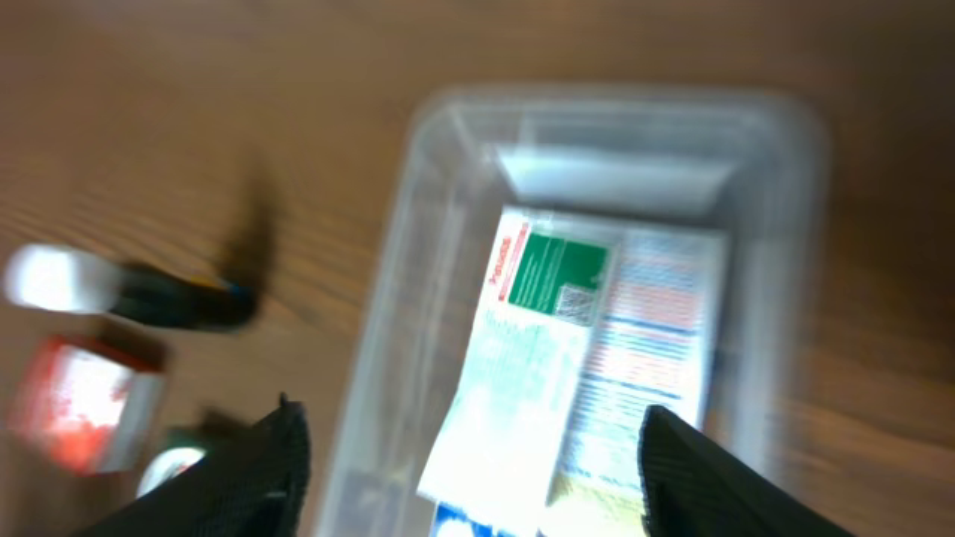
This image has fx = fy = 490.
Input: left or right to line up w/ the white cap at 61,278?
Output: Left.
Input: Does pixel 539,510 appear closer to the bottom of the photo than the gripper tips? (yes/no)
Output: Yes.
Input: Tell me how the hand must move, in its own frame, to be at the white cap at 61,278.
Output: Left: 19.3 cm, down: 2.7 cm, forward: 12.8 cm.
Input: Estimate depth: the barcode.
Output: Approximately 19.7 cm.
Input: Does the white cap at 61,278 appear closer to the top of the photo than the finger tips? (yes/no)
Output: Yes.
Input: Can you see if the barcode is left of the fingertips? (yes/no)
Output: No.
